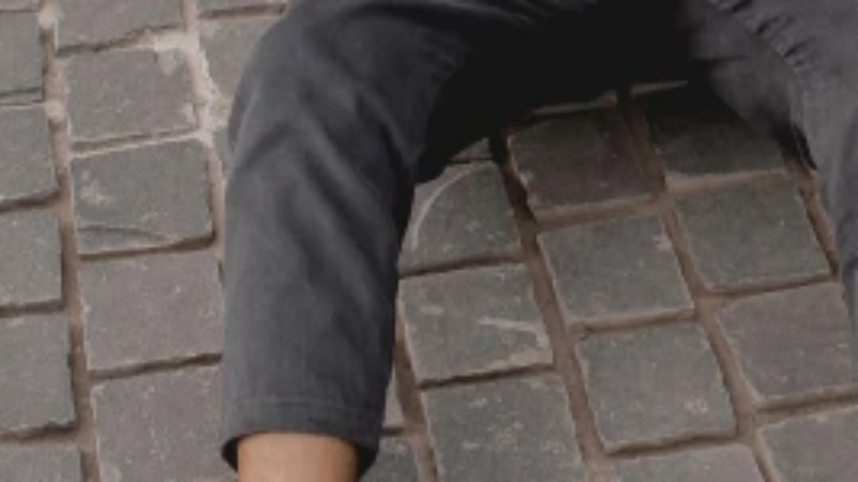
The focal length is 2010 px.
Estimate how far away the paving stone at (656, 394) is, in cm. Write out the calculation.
Edge pixels: (587, 395), (721, 372)
True size ≈ 20.6 cm
Apparent size = sqrt((721 - 587)^2 + (395 - 372)^2) = 136 px
Distance from the camera = focal length * true size / apparent size = 2010 * 20.6 / 136 = 304.5 cm
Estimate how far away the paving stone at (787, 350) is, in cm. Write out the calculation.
Edge pixels: (732, 354), (848, 330)
True size ≈ 18.3 cm
Apparent size = sqrt((848 - 732)^2 + (354 - 330)^2) = 118 px
Distance from the camera = focal length * true size / apparent size = 2010 * 18.3 / 118 = 311.7 cm
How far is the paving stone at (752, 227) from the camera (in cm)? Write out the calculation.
Edge pixels: (690, 250), (812, 223)
True size ≈ 20.4 cm
Apparent size = sqrt((812 - 690)^2 + (250 - 223)^2) = 125 px
Distance from the camera = focal length * true size / apparent size = 2010 * 20.4 / 125 = 328.0 cm
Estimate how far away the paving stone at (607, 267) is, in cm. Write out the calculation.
Edge pixels: (553, 282), (677, 256)
True size ≈ 20.3 cm
Apparent size = sqrt((677 - 553)^2 + (282 - 256)^2) = 127 px
Distance from the camera = focal length * true size / apparent size = 2010 * 20.3 / 127 = 321.3 cm
